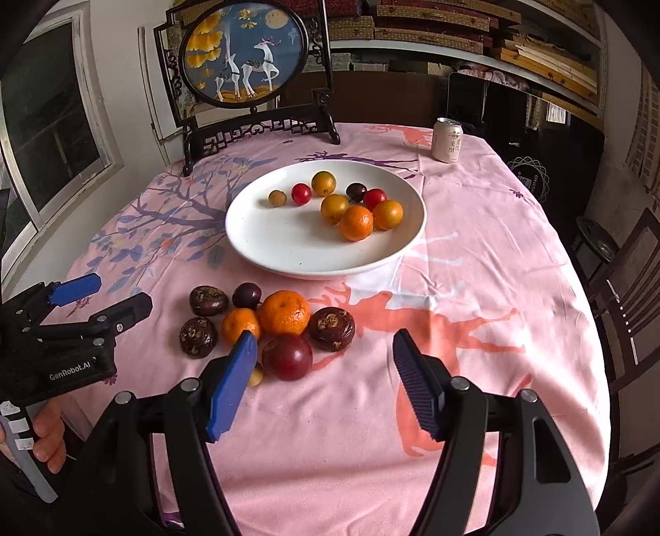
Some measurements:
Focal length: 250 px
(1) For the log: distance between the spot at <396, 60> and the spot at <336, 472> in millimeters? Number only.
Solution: 1504
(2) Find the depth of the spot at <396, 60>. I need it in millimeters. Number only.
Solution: 941
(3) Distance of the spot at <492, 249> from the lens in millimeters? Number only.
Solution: 275
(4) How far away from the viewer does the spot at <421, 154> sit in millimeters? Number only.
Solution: 482
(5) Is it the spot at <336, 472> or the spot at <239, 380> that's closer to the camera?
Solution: spot at <239, 380>
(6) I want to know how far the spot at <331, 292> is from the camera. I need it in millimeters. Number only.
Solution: 255
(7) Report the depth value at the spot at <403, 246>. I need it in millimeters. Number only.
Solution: 249
